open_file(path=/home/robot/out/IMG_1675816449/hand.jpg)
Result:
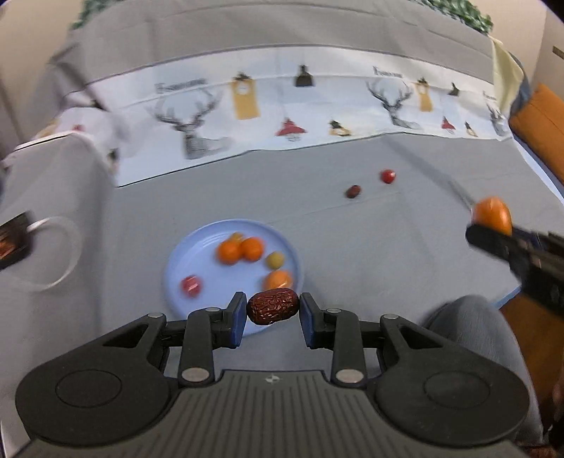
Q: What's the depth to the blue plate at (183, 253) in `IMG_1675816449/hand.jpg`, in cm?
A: 39.7 cm
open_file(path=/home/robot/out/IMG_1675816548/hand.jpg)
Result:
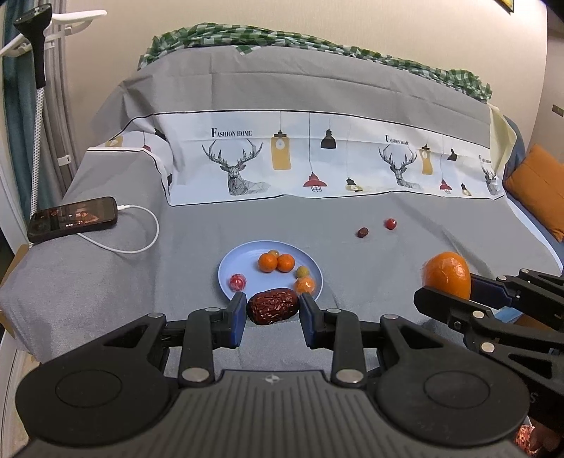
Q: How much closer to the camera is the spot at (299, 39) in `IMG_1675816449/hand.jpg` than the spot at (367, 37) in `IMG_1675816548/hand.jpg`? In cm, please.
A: 23.7 cm
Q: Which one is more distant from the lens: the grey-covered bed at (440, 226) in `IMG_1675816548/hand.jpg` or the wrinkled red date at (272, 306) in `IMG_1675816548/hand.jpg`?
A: the grey-covered bed
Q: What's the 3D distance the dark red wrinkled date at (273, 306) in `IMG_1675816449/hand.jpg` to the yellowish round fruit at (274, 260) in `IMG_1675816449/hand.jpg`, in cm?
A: 25.6 cm
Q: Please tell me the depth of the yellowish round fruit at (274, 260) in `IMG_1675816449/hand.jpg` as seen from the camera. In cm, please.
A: 39.5 cm
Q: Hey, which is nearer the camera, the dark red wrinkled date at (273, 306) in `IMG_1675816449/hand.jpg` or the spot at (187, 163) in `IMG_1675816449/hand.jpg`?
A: the dark red wrinkled date at (273, 306) in `IMG_1675816449/hand.jpg`
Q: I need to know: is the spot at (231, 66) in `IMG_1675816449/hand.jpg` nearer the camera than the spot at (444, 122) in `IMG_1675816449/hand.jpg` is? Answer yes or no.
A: yes
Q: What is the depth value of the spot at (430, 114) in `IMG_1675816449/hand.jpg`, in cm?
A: 72.9 cm
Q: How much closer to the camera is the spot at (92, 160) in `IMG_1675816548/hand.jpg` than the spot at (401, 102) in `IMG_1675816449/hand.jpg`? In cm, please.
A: 20.7 cm
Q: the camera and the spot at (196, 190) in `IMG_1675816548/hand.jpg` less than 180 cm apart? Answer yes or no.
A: yes
